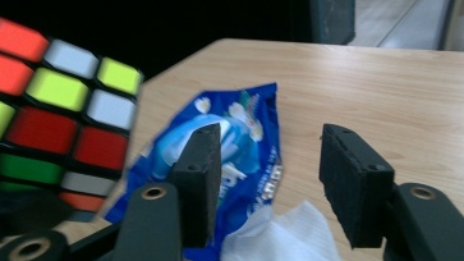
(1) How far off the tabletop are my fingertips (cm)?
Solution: The tool tip's height over the tabletop is 13.5 centimetres.
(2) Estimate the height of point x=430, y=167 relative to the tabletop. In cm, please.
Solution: Measured up from the tabletop, point x=430, y=167 is at 0.0 centimetres.
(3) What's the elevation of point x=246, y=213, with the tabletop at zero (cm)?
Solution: Point x=246, y=213 is 1.9 centimetres above the tabletop.
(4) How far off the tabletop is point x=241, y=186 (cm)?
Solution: Measured up from the tabletop, point x=241, y=186 is at 3.1 centimetres.
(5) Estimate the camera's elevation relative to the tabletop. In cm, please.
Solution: The camera is 20.7 centimetres above the tabletop.
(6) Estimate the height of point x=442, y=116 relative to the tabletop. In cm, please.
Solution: Point x=442, y=116 is 0.0 centimetres above the tabletop.
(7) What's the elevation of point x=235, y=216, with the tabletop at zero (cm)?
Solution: Measured up from the tabletop, point x=235, y=216 is at 2.4 centimetres.
